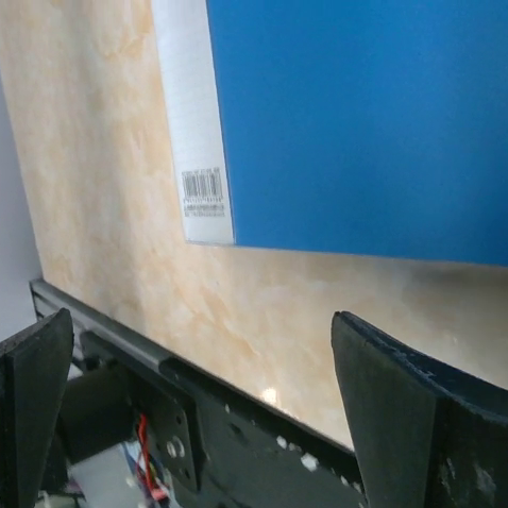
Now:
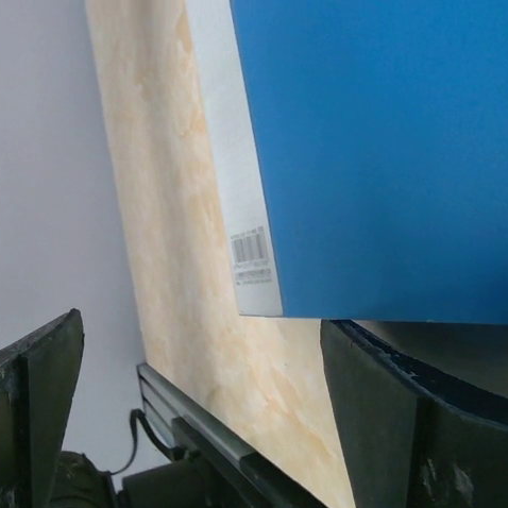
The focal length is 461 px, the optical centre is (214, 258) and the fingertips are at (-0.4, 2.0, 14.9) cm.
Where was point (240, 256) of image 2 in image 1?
[191, 191]
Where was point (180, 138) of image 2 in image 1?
[103, 59]
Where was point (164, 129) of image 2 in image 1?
[81, 44]
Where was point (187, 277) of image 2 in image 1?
[104, 200]
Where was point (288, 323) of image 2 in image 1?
[223, 249]
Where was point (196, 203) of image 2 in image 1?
[121, 129]
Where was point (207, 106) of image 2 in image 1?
[162, 46]
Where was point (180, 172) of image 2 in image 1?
[101, 94]
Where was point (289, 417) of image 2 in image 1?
[216, 326]
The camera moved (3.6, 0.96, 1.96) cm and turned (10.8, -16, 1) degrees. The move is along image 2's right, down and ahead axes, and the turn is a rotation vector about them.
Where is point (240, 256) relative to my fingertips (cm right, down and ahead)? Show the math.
Same point in image 1: (191, 191)
Lens distortion: small
With the camera's turn undone = (191, 191) rotated by (-10.8, 16, -1) degrees = (321, 278)
Shift in x = 321 − 240 = 81 px
Pixels from centre = 321 − 214 = 107 px
Depth = (focal length × move right − pixels from centre × move ahead) ÷ shift = (461 × 3.6 − 107 × 1.96) ÷ 81 = (1659.6 − 209.72) ÷ 81 = 1449.88 ÷ 81 = 17.9 cm
Right of the camera = (x − centre x) × depth ÷ focal length = (240 − 214) × 17.9 ÷ 461 = 1.0 cm
Down from the camera = (y − centre y) × depth ÷ focal length = (256 − 258) × 17.9 ÷ 461 = -0.1 cm
From the fingertips = (right, down, depth) − fingertips = (1.0, -0.1, 17.9) − (-0.4, 2.0, 14.9) = (1.4, -2.1, 3.0) cm
If I closed now, would that point be between the fingertips? no
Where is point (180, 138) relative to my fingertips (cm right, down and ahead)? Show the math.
Same point in image 1: (103, 59)
Lens distortion: small
With the camera's turn undone = (103, 59) rotated by (-10.8, 16, -1) degrees = (234, 160)
Shift in x = 234 − 180 = 54 px
Pixels from centre = 234 − 214 = 20 px
Depth = (focal length × move right − pixels from centre × move ahead) ÷ shift = (461 × 3.6 − 20 × 1.96) ÷ 54 = (1659.6 − 39.2) ÷ 54 = 1620.4 ÷ 54 = 30.0 cm
Right of the camera = (x − centre x) × depth ÷ focal length = (180 − 214) × 30.0 ÷ 461 = -2.2 cm
Down from the camera = (y − centre y) × depth ÷ focal length = (138 − 258) × 30.0 ÷ 461 = -7.8 cm
From the fingertips = (right, down, depth) − fingertips = (-2.2, -7.8, 30.0) − (-0.4, 2.0, 14.9) = (-1.8, -9.8, 15.1) cm
If I closed now, would that point be between the fingertips? no
